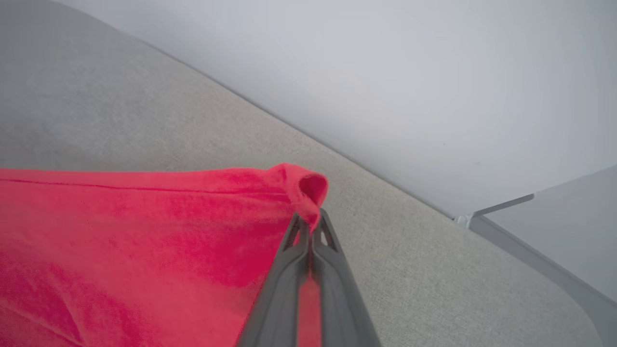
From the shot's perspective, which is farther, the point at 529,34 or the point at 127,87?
the point at 127,87

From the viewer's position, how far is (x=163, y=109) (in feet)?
0.997

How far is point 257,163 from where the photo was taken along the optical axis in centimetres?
29.2

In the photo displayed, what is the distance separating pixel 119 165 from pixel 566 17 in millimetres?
461

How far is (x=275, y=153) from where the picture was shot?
0.304 metres

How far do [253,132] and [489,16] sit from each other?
0.281 metres

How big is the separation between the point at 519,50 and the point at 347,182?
8.89 inches

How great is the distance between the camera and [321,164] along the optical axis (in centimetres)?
31.0

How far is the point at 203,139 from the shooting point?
0.296m

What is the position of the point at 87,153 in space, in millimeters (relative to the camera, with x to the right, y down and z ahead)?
(-246, -22, 263)

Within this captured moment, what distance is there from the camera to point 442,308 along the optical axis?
0.263 meters

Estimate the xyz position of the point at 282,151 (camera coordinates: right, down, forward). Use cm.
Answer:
(-3.2, -2.8, 30.7)

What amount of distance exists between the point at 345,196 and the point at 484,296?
0.666 ft

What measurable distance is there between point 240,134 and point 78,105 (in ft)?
0.656

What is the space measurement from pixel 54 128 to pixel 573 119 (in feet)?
1.978

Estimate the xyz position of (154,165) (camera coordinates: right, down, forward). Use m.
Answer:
(-0.172, -0.009, 0.269)

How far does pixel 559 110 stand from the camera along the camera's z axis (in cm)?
25.7

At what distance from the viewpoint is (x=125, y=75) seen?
31.9 cm

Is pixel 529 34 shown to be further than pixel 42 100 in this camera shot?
No

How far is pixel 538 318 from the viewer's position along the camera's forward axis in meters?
0.286

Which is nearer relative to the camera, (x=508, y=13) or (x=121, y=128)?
(x=508, y=13)
